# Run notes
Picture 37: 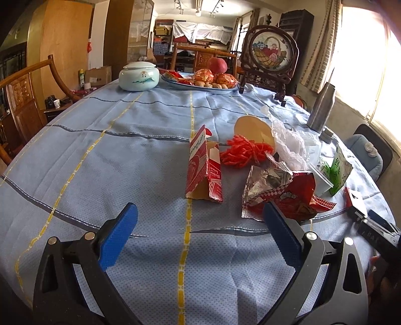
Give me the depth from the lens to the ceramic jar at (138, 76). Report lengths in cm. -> 38.8 centimetres.
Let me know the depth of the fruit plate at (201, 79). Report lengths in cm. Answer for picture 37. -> 51.0 centimetres.
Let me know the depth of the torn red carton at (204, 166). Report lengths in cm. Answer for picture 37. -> 15.4 centimetres.
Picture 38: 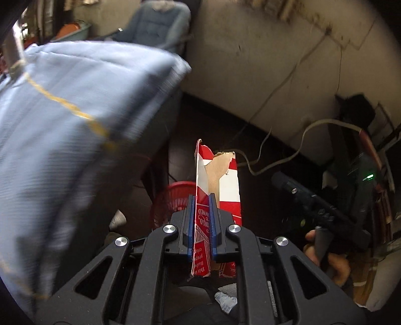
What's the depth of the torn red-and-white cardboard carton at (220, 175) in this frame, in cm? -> 13.5 centimetres.
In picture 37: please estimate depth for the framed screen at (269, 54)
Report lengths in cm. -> 51.9 centimetres.
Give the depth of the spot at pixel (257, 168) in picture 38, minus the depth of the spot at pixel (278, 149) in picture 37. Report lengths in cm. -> 85.2 centimetres.
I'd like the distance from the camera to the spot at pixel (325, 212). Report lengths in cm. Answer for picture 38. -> 11.7 centimetres.
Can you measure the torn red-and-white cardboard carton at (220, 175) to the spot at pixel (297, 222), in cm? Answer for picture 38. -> 77.0 centimetres.
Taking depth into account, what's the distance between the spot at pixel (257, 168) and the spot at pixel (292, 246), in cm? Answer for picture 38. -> 104.9 centimetres.
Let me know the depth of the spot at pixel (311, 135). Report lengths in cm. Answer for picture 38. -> 89.1 centimetres.
